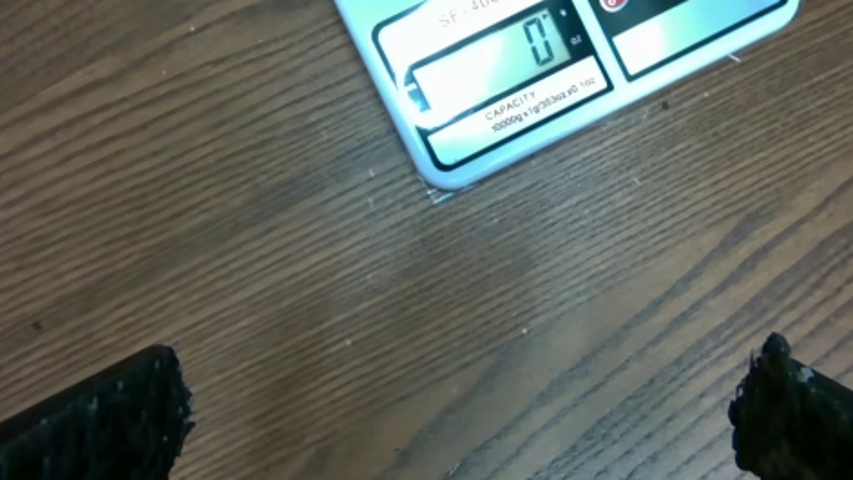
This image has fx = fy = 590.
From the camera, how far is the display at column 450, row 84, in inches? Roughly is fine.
8

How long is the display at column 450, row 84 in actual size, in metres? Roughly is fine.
0.06

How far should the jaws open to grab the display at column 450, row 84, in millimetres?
19

